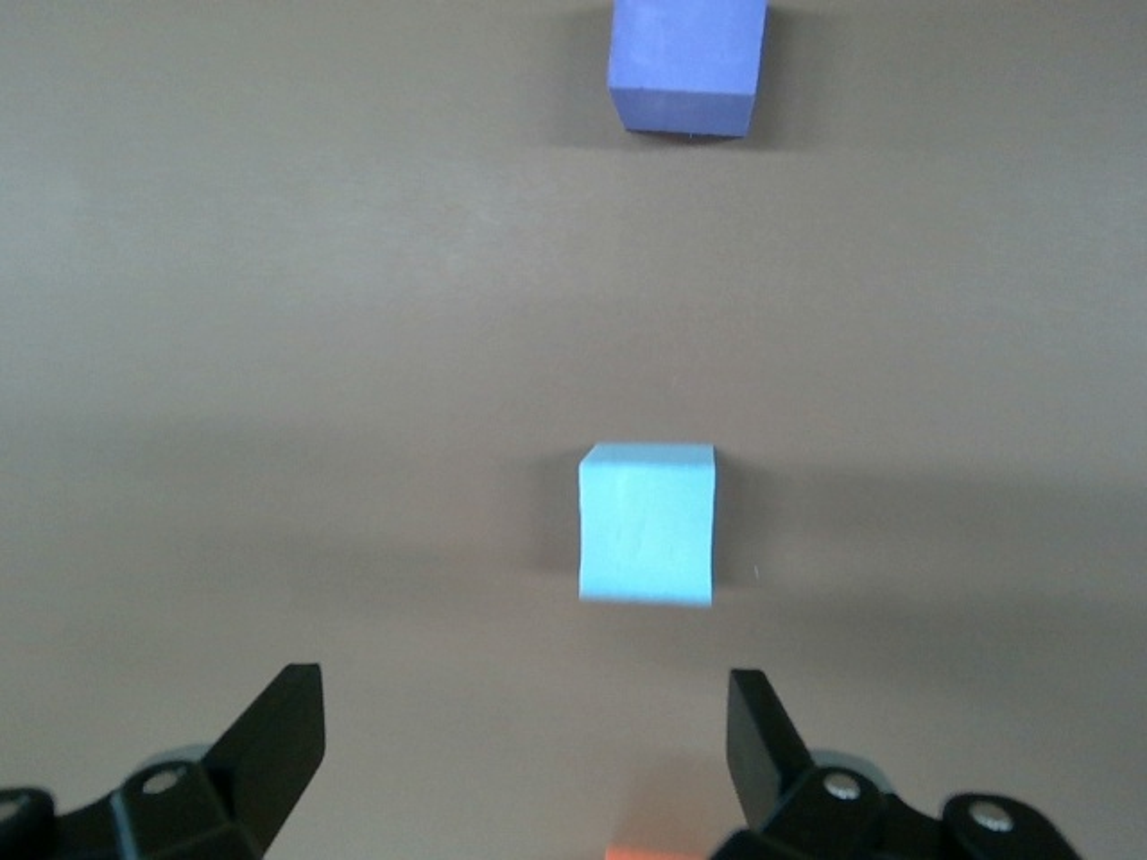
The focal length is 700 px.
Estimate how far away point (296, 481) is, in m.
0.392
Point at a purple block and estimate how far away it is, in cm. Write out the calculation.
Pixel: (689, 61)
Edges: (608, 68), (760, 68)
Span in pixels = 760 - 608 = 152 px
True span ≈ 6.1 cm
Distance = focal length * true span / span in pixels = 700 * 6.1 / 152 = 28.1 cm
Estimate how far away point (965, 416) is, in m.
0.331
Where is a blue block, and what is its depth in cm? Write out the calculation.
Pixel: (647, 522)
Edges: (579, 524), (714, 524)
Span in pixels = 714 - 579 = 135 px
True span ≈ 5.8 cm
Distance = focal length * true span / span in pixels = 700 * 5.8 / 135 = 30.1 cm
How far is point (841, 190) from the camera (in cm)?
32.6
